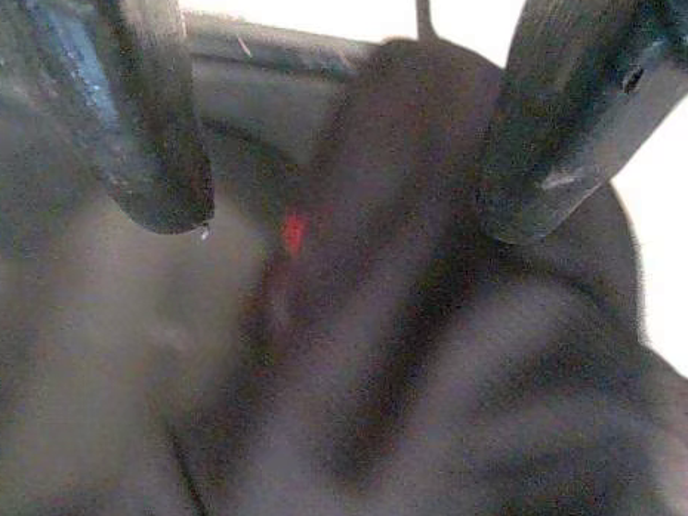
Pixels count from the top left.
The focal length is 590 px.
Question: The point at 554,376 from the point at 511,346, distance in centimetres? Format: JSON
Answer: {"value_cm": 0.8}

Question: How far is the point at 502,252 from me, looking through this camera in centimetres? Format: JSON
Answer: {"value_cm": 9.9}

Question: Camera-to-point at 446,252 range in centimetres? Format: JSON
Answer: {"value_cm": 10.2}

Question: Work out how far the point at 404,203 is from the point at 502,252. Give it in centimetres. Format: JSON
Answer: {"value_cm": 2.0}

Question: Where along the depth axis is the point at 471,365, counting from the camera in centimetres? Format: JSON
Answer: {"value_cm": 9.5}

